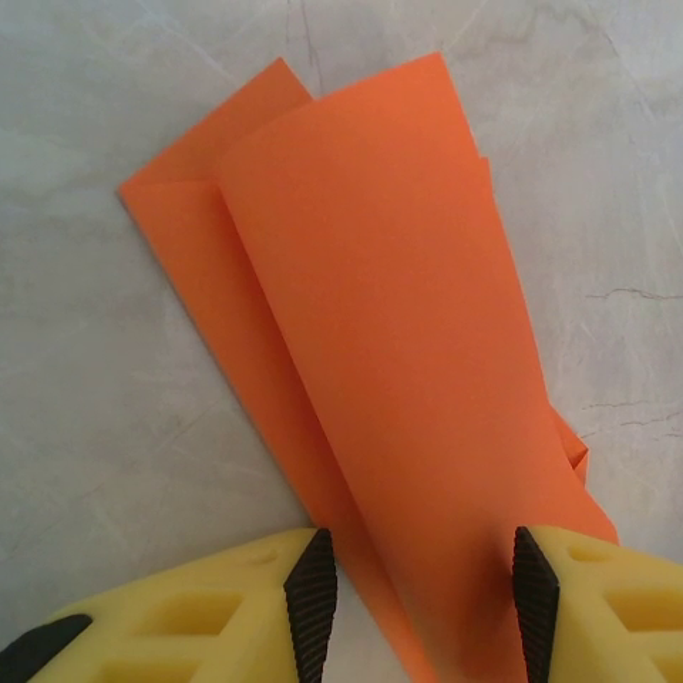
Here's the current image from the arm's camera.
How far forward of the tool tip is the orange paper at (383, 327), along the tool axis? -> Still 1 centimeter.
